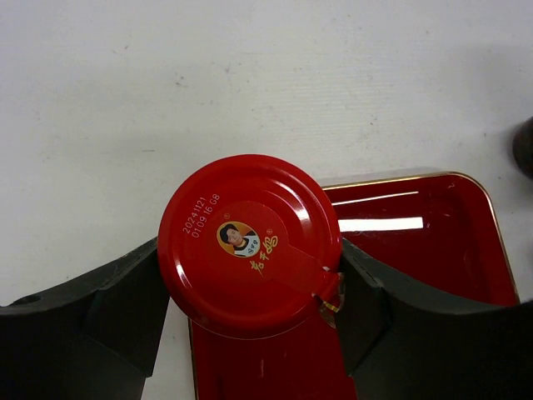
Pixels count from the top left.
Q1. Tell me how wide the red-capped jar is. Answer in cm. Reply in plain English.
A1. Something like 6.6 centimetres.

